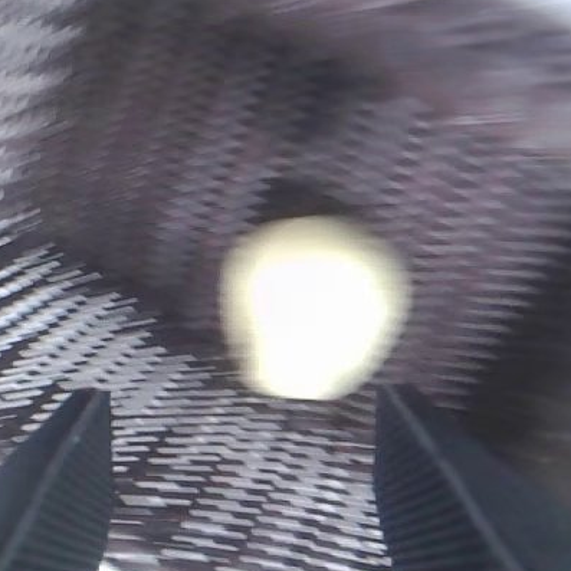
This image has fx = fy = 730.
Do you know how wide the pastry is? roughly 6.8 centimetres
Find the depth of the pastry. roughly 26.1 centimetres
